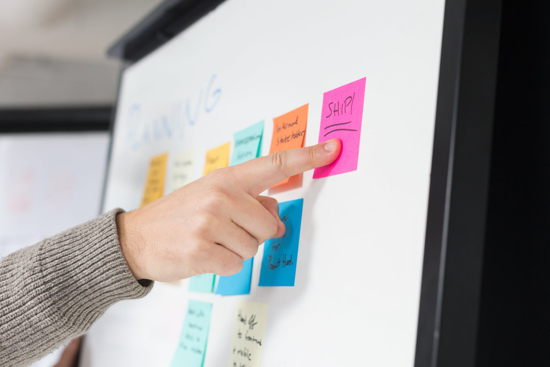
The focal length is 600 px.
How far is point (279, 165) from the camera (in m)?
0.479
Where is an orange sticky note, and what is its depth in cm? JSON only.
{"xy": [289, 132], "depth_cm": 52.9}
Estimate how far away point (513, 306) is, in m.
0.415
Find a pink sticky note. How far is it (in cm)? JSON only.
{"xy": [343, 126], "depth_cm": 47.5}
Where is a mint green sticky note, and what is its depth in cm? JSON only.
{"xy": [247, 143], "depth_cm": 58.3}
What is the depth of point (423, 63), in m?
0.423
